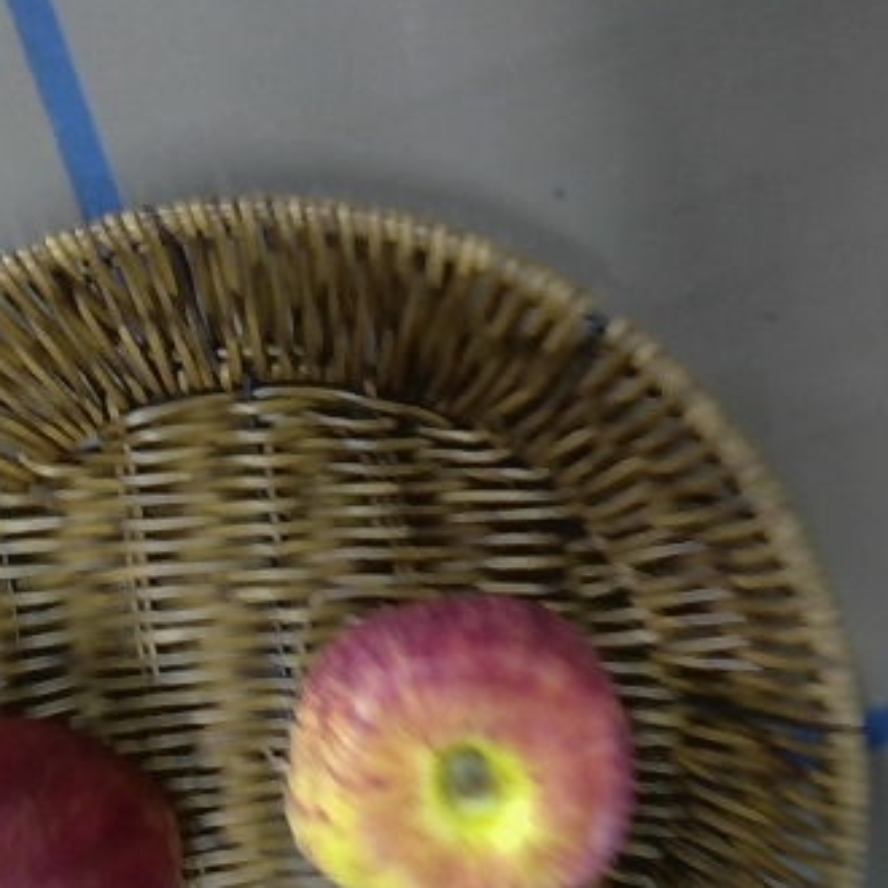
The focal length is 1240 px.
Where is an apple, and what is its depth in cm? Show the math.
Location: (458, 738)
Opposite edges: (289, 757), (631, 757)
Span in pixels = 631 - 289 = 342 px
True span ≈ 6.1 cm
Depth = focal length × true span / span in pixels = 1240 × 6.1 / 342 = 22.1 cm
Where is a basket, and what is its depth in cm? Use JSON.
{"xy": [195, 434], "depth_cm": 25.8}
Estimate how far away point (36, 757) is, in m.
0.242
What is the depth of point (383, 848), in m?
0.217
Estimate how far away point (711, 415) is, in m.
0.240
